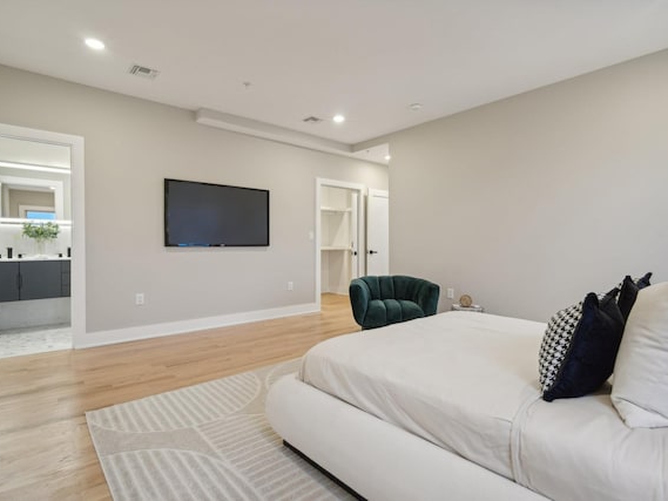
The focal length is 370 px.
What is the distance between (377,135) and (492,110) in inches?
66.8

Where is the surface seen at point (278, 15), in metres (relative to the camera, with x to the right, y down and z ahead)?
(-0.38, -1.63, 2.54)

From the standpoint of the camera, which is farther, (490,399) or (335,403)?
(335,403)

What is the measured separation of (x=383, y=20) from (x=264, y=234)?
10.4 feet

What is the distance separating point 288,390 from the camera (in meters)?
1.84

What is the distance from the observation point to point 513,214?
3.96 metres

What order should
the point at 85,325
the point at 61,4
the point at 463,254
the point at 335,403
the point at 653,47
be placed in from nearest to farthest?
the point at 335,403, the point at 61,4, the point at 653,47, the point at 85,325, the point at 463,254

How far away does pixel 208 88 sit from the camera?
376 cm

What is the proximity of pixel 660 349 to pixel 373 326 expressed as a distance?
287 cm

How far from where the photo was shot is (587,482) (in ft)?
3.10

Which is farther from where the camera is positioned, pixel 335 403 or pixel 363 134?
pixel 363 134

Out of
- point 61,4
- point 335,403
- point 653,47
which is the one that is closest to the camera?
point 335,403

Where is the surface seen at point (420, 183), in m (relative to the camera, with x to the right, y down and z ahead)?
(1.15, -0.88, 4.86)

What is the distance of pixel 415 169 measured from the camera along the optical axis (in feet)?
16.2

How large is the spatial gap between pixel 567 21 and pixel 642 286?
81.6 inches

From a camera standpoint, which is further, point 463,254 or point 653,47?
point 463,254

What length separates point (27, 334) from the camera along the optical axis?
4.28 meters

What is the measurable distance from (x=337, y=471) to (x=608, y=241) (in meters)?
3.18

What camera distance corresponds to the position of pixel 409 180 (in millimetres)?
4993

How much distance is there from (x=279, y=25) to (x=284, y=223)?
2987mm

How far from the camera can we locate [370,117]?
4.62 m

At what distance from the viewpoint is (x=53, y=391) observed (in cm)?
267

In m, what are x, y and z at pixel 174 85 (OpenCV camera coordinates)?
(-1.61, -1.67, 3.68)
